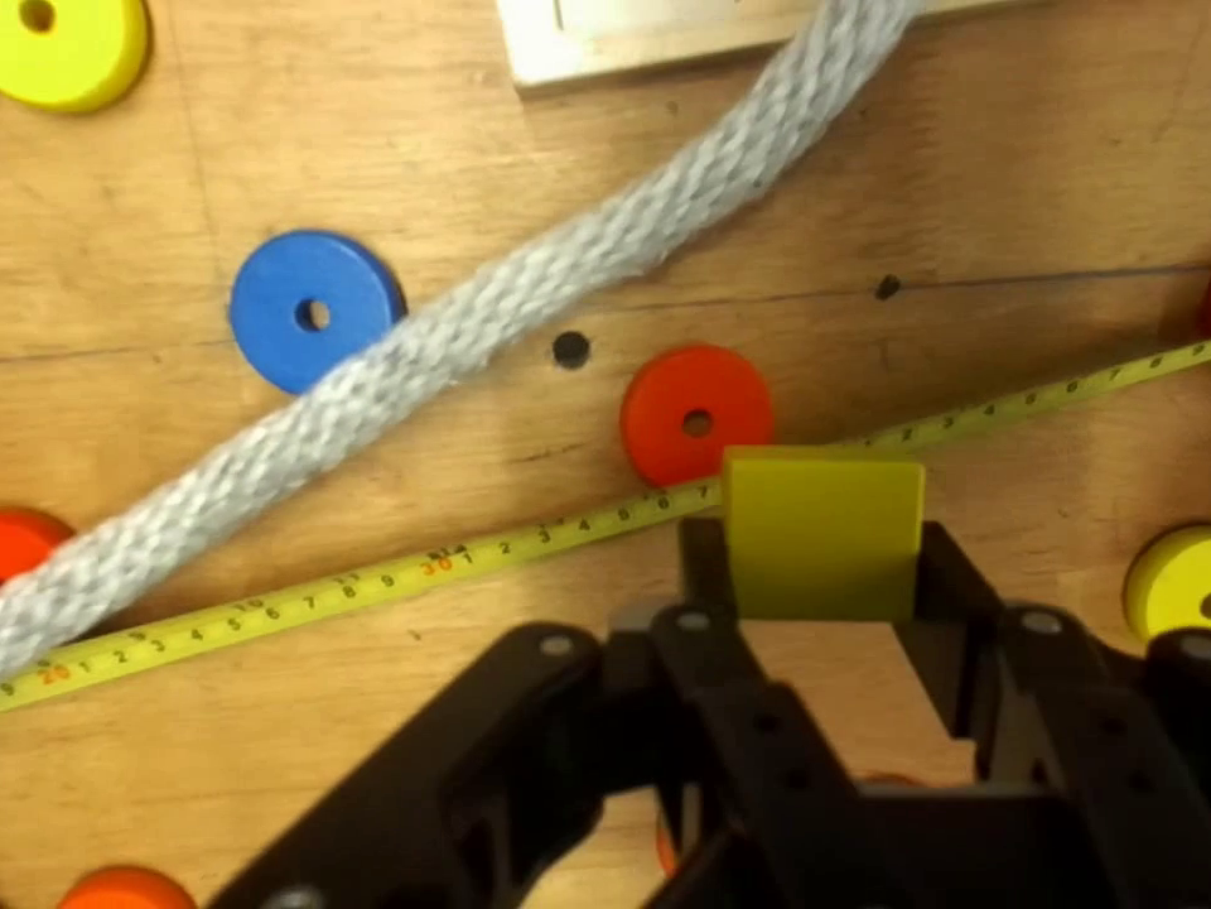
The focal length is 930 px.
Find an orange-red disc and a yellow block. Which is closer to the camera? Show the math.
Orange-red disc: at (696, 405), depth ≈ 21.7 cm
Yellow block: at (820, 503), depth ≈ 15.1 cm
Comparison: 15.1 < 21.7
Closer: yellow block
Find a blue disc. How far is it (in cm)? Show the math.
Location: (309, 279)
Edges: (239, 349), (372, 255)
Size in the image = √((372 − 239)² + (349 − 255)²) = 163 px
True size ≈ 3.7 cm
Depth = focal length × true size ÷ size in the image = 930 × 3.7 ÷ 163 = 21.1 cm
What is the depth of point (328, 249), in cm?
20.5
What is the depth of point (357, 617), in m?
0.239
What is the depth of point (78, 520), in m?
0.229
